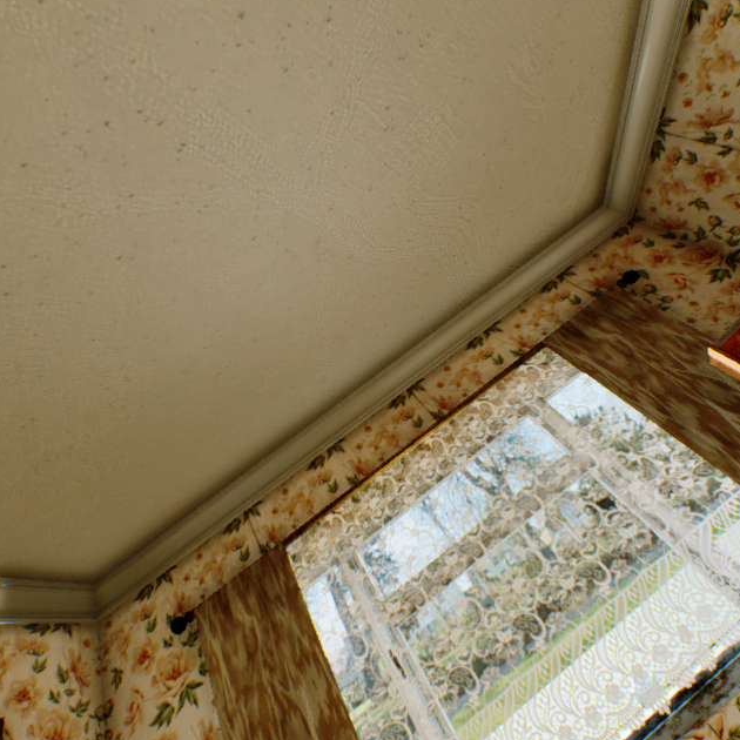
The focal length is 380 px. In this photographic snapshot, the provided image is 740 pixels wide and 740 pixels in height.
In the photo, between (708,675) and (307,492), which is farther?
(307,492)

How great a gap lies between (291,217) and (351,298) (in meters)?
0.70

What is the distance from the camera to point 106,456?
7.49 feet

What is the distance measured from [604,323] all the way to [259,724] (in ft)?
11.0

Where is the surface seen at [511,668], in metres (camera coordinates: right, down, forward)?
(21.38, 45.02, 56.76)

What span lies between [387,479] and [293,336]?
124 centimetres

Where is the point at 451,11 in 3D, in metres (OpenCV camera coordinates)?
(0.38, -1.66, 1.73)

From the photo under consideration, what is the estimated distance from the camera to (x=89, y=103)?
52.1 inches

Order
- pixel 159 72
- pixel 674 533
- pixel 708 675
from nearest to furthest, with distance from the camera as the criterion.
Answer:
pixel 159 72 → pixel 708 675 → pixel 674 533

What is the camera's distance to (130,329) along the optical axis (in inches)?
74.3

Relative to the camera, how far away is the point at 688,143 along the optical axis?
2.55m

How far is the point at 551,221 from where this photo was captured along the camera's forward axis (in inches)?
122

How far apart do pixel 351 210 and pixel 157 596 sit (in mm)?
3096

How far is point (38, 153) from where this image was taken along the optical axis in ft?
4.38

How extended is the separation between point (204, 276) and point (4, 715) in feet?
8.79

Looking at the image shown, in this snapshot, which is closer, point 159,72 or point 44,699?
point 159,72

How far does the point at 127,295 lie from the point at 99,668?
275cm

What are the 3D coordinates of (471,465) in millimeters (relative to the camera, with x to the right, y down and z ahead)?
(18308, 17178, 67483)

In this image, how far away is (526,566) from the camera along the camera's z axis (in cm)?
6118

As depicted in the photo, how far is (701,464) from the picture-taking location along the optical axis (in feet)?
171

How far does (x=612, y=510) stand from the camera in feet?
189

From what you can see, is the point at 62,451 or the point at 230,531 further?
the point at 230,531

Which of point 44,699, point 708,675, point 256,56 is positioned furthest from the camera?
point 44,699
